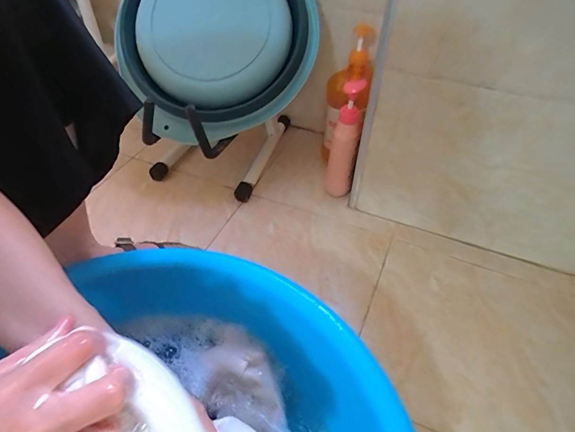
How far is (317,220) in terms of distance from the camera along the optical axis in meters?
0.724

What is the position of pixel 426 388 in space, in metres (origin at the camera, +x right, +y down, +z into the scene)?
(0.186, 0.231, 0.505)

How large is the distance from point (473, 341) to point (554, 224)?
23.7cm

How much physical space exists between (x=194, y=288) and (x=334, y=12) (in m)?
0.621

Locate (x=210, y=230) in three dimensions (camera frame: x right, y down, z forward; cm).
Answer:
(-14.5, 2.7, 71.2)

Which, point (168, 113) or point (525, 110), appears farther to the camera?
point (168, 113)

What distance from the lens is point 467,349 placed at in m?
0.541

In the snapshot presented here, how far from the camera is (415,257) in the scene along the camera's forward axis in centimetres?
65.6

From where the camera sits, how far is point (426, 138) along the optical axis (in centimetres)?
60.0

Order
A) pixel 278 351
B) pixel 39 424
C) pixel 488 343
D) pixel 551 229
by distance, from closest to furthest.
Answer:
pixel 39 424 → pixel 278 351 → pixel 488 343 → pixel 551 229

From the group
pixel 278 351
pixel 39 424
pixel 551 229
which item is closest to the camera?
pixel 39 424

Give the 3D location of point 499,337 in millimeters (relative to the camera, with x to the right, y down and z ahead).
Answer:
(315, 180, 558)

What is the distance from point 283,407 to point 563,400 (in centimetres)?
37.7

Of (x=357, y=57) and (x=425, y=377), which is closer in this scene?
(x=425, y=377)

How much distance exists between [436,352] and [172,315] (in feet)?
1.214

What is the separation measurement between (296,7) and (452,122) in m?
0.337

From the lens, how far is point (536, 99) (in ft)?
1.588

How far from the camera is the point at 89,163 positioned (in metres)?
0.380

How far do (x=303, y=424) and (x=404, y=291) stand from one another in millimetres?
273

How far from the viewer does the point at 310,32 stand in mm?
663

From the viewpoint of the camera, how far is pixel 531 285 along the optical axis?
2.047ft

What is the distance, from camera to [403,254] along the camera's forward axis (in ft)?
2.163
